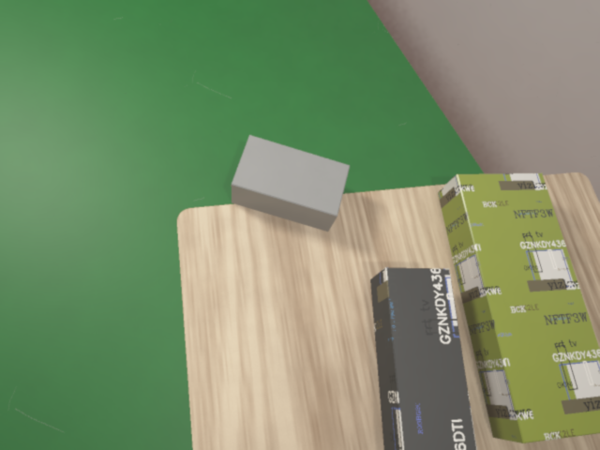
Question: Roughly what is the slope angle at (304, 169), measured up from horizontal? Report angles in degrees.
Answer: 0

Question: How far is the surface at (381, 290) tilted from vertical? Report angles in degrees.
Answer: 0

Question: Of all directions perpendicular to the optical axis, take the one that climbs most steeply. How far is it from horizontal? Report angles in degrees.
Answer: 23

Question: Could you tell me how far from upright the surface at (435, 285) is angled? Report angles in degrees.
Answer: 90

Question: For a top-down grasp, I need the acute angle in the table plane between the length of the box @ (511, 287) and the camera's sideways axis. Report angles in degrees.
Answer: 85

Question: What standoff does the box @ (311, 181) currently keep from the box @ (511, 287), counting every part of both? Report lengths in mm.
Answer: 100

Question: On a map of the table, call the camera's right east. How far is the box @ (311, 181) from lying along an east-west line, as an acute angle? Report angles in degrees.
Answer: 15

